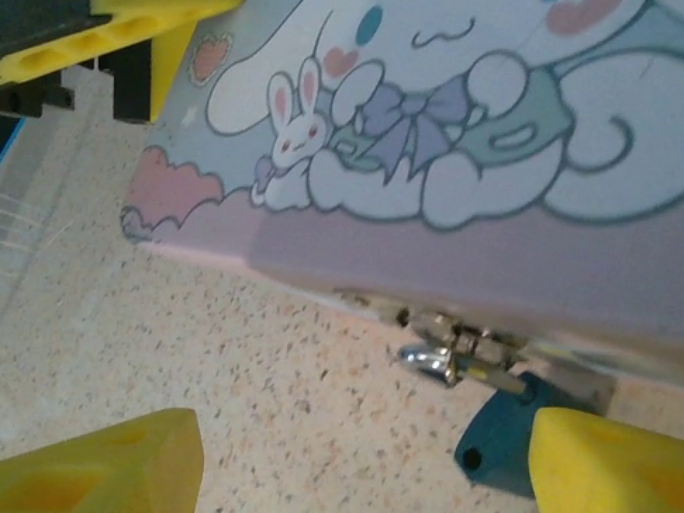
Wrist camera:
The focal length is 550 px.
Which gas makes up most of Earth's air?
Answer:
Nitrogen
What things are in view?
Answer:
A pastel box with cartoon characters, a metal latch, a teal object with a dark hole, yellow gripper fingers and a speckled surface are in view.
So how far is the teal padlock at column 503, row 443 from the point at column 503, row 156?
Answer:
roughly 0.067 m
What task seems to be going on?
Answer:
The robot seems to be working on the fastening at the front of a decorated box.
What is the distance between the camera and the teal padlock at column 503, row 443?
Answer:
roughly 0.110 m
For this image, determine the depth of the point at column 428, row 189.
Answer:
roughly 0.073 m
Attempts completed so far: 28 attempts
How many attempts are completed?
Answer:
28 attempts have been completed so far.
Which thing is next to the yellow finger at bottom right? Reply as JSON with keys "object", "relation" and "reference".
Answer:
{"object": "teal object with a dark hole", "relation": "next to", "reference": "yellow finger at bottom right"}
